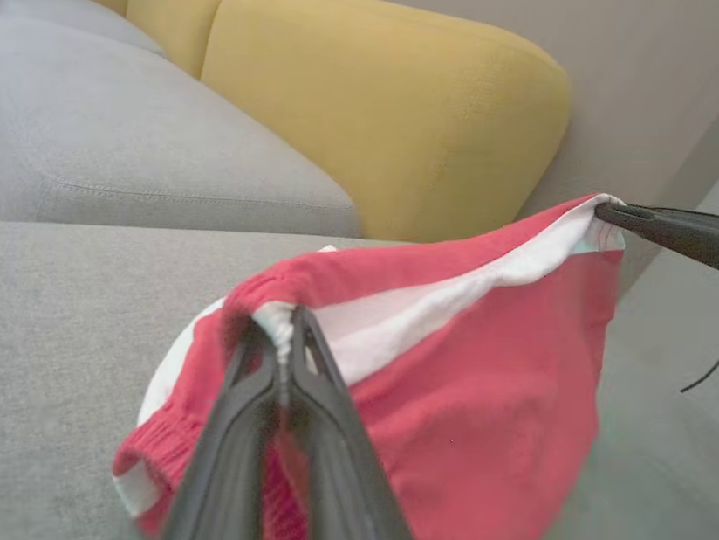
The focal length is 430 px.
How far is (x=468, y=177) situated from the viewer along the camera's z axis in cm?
78.9

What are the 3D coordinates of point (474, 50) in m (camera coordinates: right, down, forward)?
(0.181, -0.354, 0.739)

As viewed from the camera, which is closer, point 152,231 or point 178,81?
point 152,231

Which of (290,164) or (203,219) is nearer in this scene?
(203,219)

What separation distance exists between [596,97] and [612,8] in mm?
157

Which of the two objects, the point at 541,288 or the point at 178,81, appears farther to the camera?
the point at 178,81

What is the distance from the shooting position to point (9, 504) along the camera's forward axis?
125 mm

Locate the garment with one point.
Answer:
[489, 407]

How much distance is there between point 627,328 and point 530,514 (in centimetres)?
100.0

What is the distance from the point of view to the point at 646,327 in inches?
41.40

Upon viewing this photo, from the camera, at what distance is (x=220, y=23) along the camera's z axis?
136.0cm

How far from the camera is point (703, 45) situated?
766 mm

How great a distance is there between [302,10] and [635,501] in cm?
113.0

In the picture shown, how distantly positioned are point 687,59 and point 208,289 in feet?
2.88

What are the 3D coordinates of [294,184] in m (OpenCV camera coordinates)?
(-0.107, -0.140, 0.698)

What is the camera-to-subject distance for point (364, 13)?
3.032ft

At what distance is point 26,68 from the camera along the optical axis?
2.166 ft

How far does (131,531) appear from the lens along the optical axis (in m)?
0.14
